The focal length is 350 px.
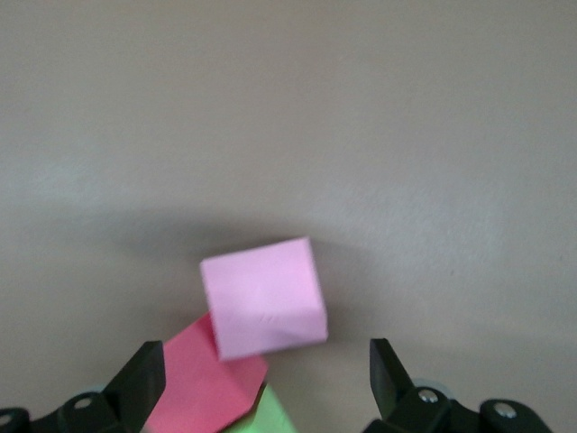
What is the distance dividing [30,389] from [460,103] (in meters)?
0.395

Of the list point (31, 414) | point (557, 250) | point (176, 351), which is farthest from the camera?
point (31, 414)

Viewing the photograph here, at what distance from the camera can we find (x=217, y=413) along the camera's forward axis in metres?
0.201

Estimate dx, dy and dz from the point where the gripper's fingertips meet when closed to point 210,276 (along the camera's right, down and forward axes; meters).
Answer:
(-0.037, -0.025, 0.045)

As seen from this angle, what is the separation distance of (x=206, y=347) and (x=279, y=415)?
0.089 meters

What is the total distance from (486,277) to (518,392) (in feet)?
0.268

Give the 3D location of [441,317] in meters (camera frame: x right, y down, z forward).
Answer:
(0.107, 0.071, 0.247)

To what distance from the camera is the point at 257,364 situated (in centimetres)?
24.5

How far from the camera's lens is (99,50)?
0.927ft

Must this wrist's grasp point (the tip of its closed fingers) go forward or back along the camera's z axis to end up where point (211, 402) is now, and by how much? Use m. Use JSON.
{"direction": "forward", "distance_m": 0.038}

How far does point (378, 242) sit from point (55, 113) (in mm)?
278

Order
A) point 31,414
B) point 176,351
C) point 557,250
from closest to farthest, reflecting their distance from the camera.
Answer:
point 176,351 < point 557,250 < point 31,414

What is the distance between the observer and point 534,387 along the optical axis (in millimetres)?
239

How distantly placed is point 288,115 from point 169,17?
5.04 inches

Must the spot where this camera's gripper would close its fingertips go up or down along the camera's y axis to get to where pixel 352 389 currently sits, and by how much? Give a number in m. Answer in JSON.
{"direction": "down", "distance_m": 0.064}

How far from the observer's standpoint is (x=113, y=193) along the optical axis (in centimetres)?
27.5

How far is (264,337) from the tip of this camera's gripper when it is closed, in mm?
42

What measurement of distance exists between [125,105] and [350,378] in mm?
271

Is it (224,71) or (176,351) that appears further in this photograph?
(224,71)

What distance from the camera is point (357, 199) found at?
0.256 m

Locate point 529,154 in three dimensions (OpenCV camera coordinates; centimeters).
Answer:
(17.1, -4.5, 24.7)

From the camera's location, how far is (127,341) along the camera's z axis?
10.50 inches

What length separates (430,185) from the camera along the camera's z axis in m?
0.252

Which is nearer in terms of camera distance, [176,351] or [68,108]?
[176,351]

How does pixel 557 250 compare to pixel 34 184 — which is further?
pixel 34 184

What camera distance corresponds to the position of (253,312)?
20.6cm

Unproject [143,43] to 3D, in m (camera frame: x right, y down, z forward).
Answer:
(-0.118, -0.140, 0.279)
